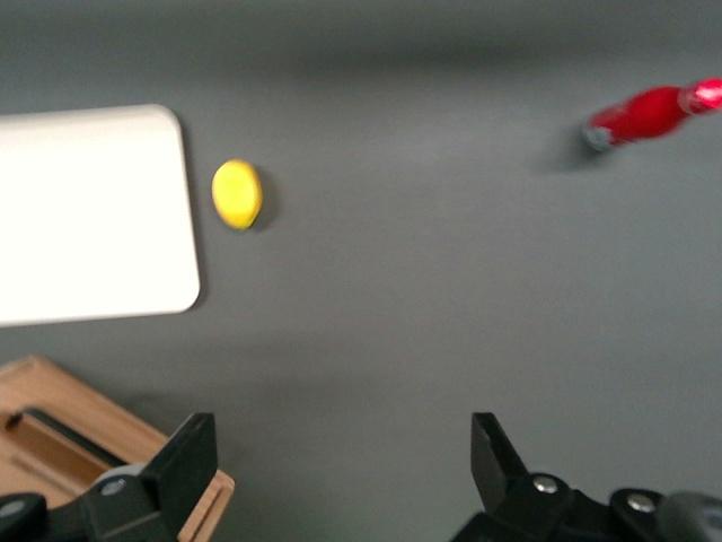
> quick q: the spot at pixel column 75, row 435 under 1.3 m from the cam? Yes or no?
Yes
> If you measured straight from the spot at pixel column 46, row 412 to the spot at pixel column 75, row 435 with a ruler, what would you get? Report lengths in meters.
0.044 m
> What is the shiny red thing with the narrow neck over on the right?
A red bottle
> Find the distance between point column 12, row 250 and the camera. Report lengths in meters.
0.591 m
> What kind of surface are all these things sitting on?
They are on a plain, smooth grey surface.
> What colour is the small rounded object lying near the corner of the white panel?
The small rounded object is yellow.
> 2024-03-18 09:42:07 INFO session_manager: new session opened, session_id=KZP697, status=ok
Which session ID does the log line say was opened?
The log line gives the session ID as KZP697.
